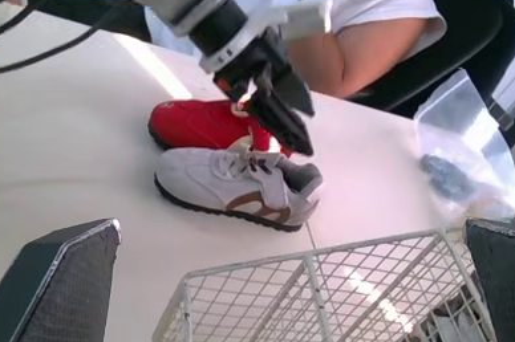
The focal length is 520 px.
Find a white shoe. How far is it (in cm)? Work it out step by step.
Pixel: (266, 190)
Edge pixels: (161, 164), (317, 201)
Size in the image = √((317 - 161)² + (201 - 164)²) = 160 px
Actual size ≈ 15.4 cm
Depth = focal length × actual size / size in the image = 520 × 15.4 / 160 = 50.0 cm
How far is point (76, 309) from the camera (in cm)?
7.9
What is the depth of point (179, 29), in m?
0.407
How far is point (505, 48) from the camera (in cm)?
99.7
